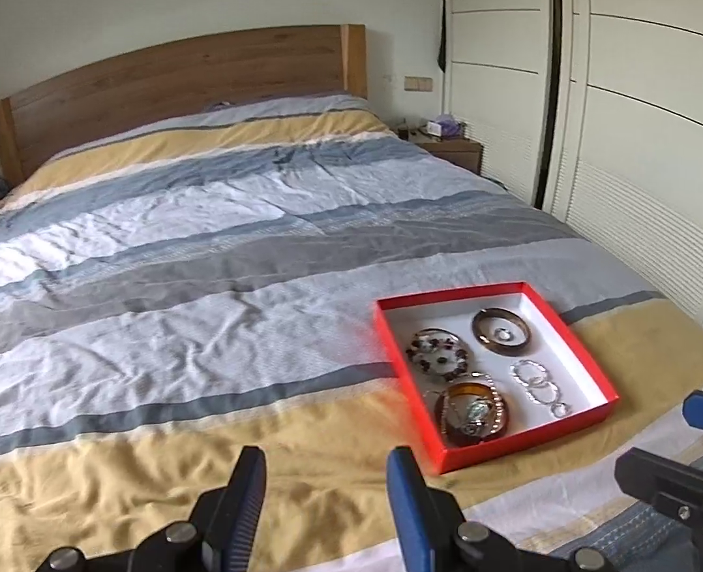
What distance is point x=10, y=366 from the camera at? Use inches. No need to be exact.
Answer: About 15 inches.
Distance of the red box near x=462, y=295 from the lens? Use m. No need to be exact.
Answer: I'd say 0.47 meters.
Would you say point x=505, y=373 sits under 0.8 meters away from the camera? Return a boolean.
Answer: True
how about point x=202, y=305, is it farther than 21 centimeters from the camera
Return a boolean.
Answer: True
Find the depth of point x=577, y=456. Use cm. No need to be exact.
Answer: It's 30 centimeters away.
